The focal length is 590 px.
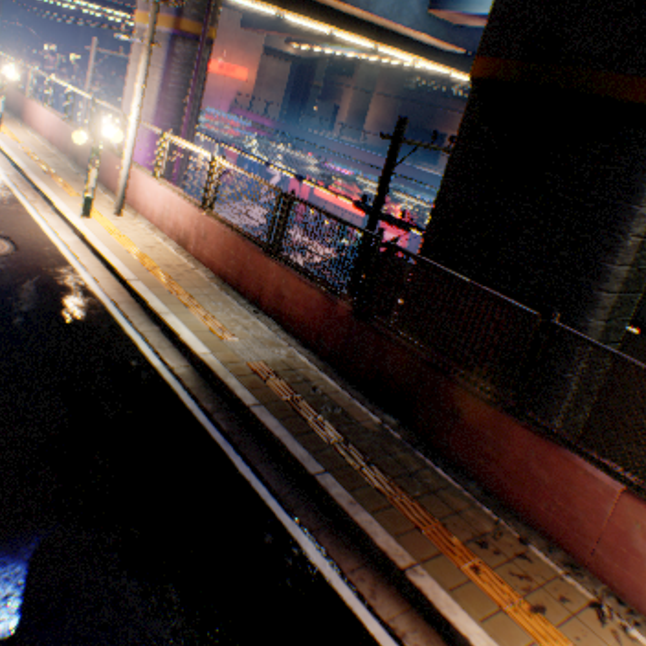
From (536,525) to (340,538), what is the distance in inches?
90.2

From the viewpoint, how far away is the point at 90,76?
73.4ft

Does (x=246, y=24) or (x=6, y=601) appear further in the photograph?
(x=246, y=24)

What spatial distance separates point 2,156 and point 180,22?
22.8 feet

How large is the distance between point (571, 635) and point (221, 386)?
4.67 m

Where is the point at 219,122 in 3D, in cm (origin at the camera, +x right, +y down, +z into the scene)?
(-646, -1245, 3448)

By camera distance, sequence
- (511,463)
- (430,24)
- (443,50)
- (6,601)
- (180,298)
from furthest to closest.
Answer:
(443,50)
(430,24)
(180,298)
(511,463)
(6,601)

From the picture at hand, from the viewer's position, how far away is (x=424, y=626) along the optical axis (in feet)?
18.5

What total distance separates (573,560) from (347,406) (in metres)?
3.12

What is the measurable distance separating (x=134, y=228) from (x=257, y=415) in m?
7.58

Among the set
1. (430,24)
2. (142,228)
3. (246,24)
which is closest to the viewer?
(142,228)

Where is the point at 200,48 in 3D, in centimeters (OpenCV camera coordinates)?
(-371, -830, 1659)

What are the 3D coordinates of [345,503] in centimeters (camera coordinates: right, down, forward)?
(20, 186, 651)

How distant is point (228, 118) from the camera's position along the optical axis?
39.5m

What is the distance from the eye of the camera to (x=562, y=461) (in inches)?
266

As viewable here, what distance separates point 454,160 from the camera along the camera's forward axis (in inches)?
371

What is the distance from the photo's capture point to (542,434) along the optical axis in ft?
23.0

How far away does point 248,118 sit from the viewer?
49.8 m

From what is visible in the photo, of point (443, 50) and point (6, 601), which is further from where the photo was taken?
point (443, 50)

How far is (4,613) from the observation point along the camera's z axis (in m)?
4.47

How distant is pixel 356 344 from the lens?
351 inches

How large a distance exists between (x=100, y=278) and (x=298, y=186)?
36.0 metres

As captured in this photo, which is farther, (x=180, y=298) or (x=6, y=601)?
(x=180, y=298)
